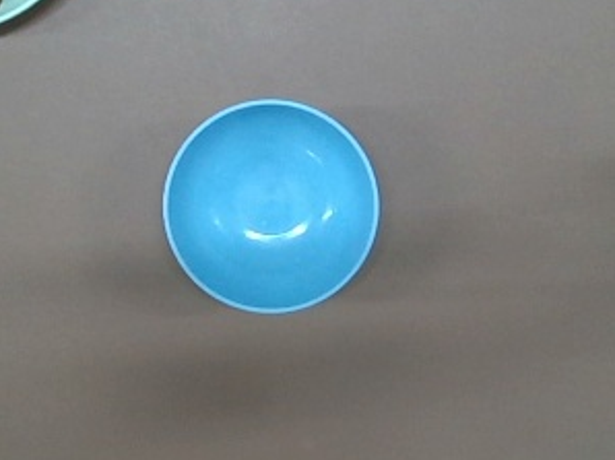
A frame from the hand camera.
Operator: How far off is pixel (151, 413) from whoever took this picture? I need it in millimeters. No need to be exact. Don't use digits.
Robot: five hundred seventy-one millimetres
Operator: the camera and pixel (285, 364) more than 200 millimetres apart? Write 1 for yes and 0 for no.
Robot: 1
Operator: Quick check: how far is pixel (285, 364) from pixel (190, 75)? I need it in millimeters. No need to be exact. Don't use digits.
Robot: two hundred twelve millimetres
Operator: Checking: how far is pixel (347, 31) from my camera right now? I need it in millimeters. No need to be exact. Don't use digits.
Robot: five hundred thirty-three millimetres
Operator: Could you work out the distance between pixel (151, 413) and pixel (580, 97)? I need it in millimeters. No need to be exact. Don't use digits.
Robot: three hundred seventy-one millimetres
